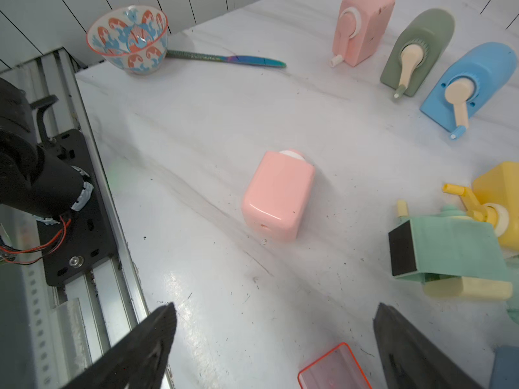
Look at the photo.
For the next grasp on the light blue sharpener at (471,80), shift left or shift right?
=> right
how far forward must the claw go to be level with the light blue sharpener at (471,80)
(Unit: inches) Round it. Leave out the unit.
=> 9
In the end effector's frame, where vertically is the light blue sharpener at (471,80) compared with the gripper's line of pointing, in inches? Round it. Leave out the unit. Positive means down.
=> -3
What's the distance from my viewpoint to the pink pencil sharpener at (277,193), in inches? Round it. Leave out the unit.
=> 8
